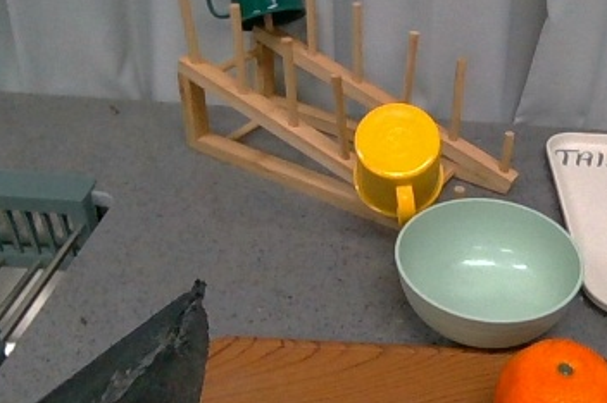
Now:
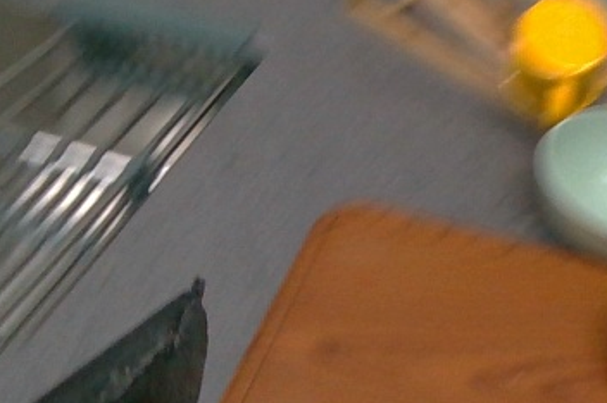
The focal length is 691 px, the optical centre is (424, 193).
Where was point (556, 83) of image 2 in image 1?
[398, 186]
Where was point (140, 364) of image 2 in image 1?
on the gripper
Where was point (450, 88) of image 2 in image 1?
[303, 205]
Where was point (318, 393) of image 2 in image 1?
out of view
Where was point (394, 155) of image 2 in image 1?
[254, 282]
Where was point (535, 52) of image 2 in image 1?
[372, 161]
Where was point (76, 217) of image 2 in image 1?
out of view
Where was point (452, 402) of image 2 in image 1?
out of view
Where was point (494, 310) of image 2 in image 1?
out of view
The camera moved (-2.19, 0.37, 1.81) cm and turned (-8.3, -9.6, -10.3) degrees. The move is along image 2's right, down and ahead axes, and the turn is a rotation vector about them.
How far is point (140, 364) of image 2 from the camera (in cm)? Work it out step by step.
Match in image 1: it moves with the camera, so can't triangulate
Depth ≈ 8.1 cm
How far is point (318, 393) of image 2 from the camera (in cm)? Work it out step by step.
Match in image 1: out of view, so can't triangulate
Depth ≈ 38.8 cm
